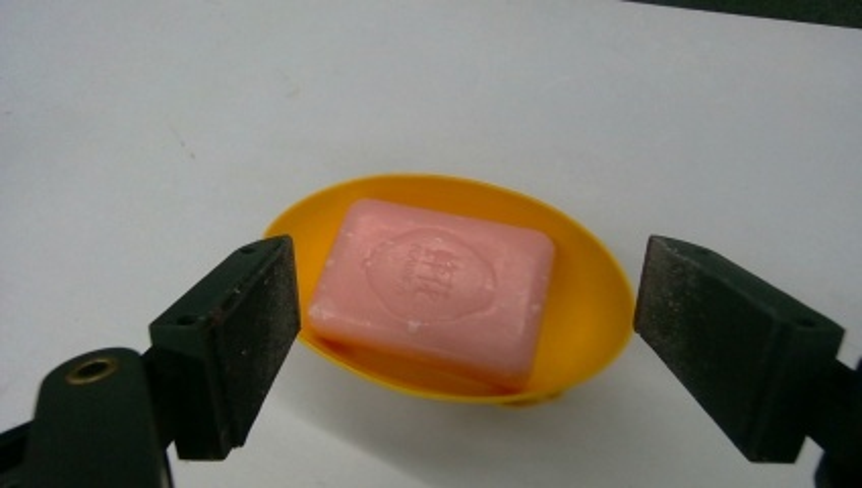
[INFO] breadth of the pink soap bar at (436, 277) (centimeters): 5.0
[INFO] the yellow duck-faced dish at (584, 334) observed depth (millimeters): 144
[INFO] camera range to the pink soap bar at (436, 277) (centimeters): 14.6
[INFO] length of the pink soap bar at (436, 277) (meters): 0.073
